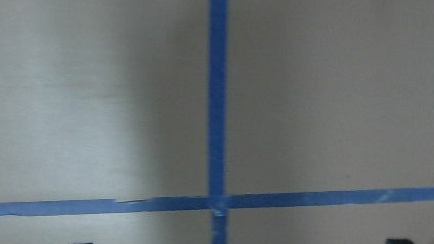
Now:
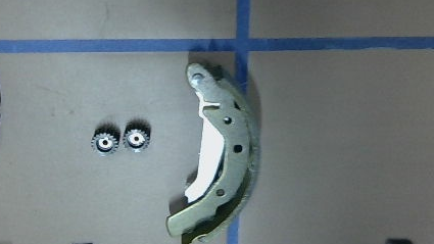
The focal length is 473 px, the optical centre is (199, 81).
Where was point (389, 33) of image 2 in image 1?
[19, 195]
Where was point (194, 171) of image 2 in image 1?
out of view
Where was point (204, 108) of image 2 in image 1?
out of view
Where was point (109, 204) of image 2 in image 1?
out of view
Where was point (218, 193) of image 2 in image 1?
out of view
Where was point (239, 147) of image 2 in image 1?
out of view
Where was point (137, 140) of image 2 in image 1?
out of view
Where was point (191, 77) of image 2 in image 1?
out of view
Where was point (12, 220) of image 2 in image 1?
out of view
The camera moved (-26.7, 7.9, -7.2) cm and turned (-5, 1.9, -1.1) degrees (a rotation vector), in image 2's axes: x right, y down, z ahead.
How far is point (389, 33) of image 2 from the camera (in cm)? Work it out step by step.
Match in image 1: (19, 195)
Lens distortion: small
Without the rotation = (19, 195) rotated by (5, -1.9, 1.1) degrees = (2, 150)
Disparity in x = 2 - 389 = -387 px
Pixels from centre = 2 - 199 = -197 px
Depth = (focal length * move right - pixels from centre * move ahead) / disparity = (473 * (-26.7) - (-197) * (-7.2)) / (-387) = (-12629.1 - 1418.4) / (-387) = -14047.5 / (-387) = 36.3 cm
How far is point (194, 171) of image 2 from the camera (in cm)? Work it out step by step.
Match in image 1: out of view, so can't triangulate
Depth ≈ 39.7 cm
